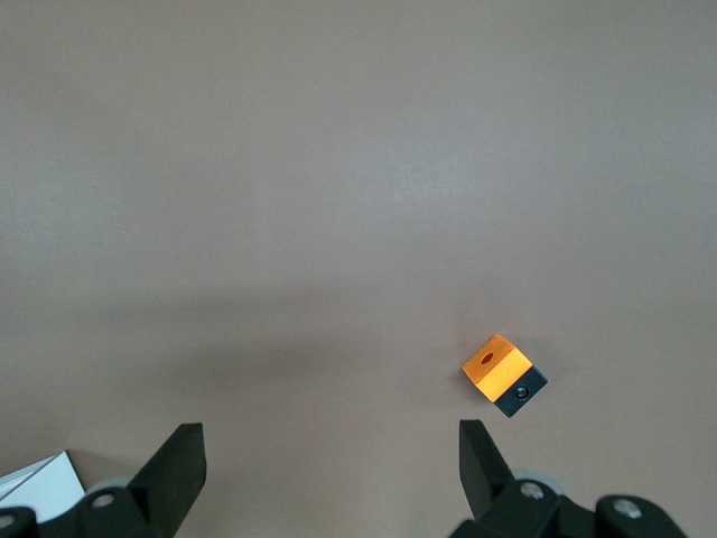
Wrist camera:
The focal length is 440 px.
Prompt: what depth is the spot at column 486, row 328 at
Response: Maybe 62.1 cm.

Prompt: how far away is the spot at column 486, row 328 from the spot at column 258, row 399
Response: Around 34.5 cm, point to point.

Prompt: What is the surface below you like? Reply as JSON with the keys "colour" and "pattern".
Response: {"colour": "greyish beige", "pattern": "plain"}

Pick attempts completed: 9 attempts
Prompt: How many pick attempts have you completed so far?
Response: I have completed 9 pick attempts.

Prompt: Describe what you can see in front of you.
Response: A small block, part orange and part dark, lies on a plain greyish surface towards the right. My two black gripper fingers reach in from the bottom edge, and part of a white, angular object shows in the lower left corner.

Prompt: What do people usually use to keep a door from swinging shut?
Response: A doorstop

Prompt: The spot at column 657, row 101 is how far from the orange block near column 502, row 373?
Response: Roughly 43.0 cm in a straight line.

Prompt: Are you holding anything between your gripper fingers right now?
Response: No, there is nothing between my gripper fingers.

